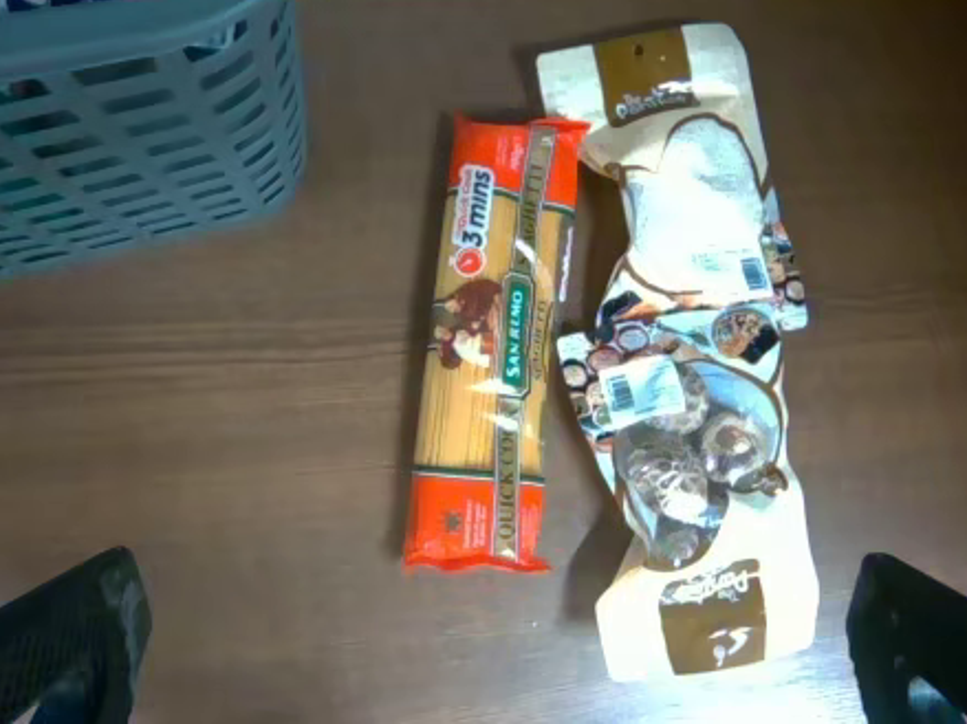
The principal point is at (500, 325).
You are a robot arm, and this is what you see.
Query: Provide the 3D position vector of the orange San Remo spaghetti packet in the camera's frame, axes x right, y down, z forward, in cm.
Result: (-1.3, 9.3, 42.7)
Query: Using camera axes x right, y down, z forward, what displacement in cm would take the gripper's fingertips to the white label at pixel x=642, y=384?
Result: (9.2, 0.2, 37.0)
